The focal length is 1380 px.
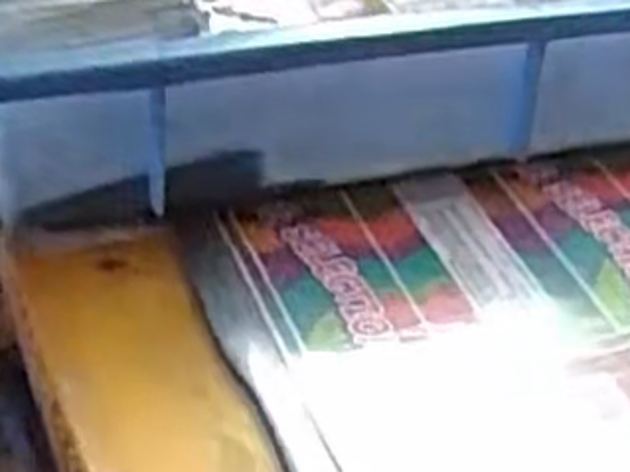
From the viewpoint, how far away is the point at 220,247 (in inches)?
20.36

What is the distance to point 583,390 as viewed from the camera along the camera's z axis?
1.541 feet

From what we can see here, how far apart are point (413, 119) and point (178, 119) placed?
3.62 inches

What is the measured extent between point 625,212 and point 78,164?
0.702ft

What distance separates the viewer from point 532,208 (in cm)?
55.4

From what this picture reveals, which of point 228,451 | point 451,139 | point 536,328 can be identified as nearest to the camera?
point 228,451

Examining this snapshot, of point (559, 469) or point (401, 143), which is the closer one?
point (559, 469)

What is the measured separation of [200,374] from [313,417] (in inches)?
1.57

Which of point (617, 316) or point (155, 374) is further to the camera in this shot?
point (617, 316)

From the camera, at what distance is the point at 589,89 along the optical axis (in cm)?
54.9

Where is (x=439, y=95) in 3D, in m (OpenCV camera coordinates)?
(0.047, -0.054, 0.525)

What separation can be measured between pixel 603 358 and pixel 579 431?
1.71 inches

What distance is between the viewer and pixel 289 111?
1.692 ft

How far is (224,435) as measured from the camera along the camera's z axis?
1.437 ft

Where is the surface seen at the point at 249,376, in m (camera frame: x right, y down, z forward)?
(-0.021, 0.046, 0.461)

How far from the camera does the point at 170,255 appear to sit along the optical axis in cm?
51.2

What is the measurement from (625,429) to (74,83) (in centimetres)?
21.7

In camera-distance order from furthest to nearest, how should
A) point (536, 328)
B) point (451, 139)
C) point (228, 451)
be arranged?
point (451, 139), point (536, 328), point (228, 451)

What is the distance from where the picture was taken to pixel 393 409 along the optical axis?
0.453 metres

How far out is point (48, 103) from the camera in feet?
1.569

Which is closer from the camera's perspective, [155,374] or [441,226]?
[155,374]

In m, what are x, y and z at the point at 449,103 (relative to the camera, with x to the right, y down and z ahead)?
(0.052, -0.051, 0.530)

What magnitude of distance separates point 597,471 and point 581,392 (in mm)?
39
